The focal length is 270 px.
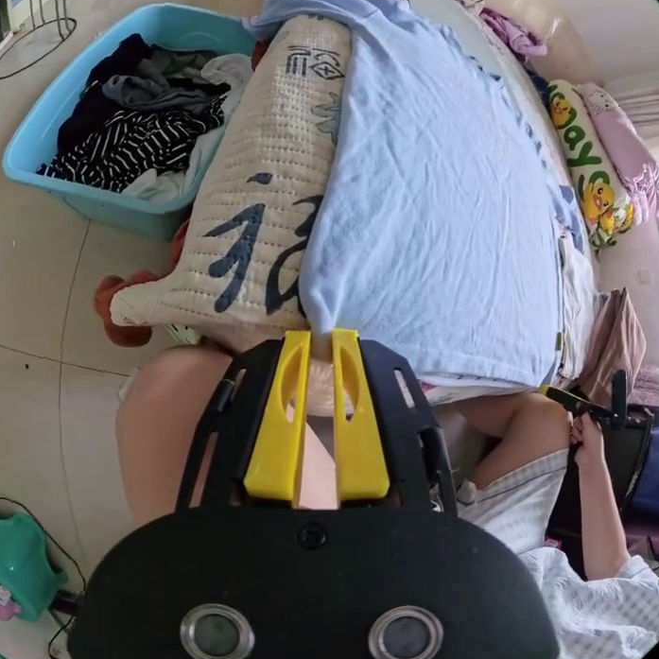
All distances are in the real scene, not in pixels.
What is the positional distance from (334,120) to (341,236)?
4.94 inches

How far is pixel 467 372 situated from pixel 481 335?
0.161ft

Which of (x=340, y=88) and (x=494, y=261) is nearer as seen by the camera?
(x=340, y=88)

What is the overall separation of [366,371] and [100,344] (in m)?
0.652

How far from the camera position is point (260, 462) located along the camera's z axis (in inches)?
2.59

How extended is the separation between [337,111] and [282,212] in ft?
0.431

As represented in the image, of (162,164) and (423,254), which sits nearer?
(423,254)

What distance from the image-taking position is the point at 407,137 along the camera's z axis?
226 mm

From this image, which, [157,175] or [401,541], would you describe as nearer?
[401,541]

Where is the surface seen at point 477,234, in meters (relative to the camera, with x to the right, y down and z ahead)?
(0.180, -0.113, 0.281)

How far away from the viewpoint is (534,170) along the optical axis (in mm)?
461

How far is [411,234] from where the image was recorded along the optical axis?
218mm

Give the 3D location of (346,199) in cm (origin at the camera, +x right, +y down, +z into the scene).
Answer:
(1.3, -9.6, 18.1)

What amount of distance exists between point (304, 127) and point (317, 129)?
0.035ft

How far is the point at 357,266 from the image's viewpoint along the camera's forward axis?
0.607ft

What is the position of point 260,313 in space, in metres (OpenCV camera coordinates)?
(-0.043, -0.010, 0.164)

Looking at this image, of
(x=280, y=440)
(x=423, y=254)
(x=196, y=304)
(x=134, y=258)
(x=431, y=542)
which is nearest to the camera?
(x=431, y=542)

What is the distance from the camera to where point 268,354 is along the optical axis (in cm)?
10.4

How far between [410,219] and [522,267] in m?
0.272

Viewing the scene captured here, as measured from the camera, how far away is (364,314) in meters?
0.192

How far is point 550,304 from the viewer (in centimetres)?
44.4

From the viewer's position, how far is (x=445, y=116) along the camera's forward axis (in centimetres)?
27.2

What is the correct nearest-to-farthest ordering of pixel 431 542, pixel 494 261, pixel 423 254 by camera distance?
pixel 431 542 → pixel 423 254 → pixel 494 261
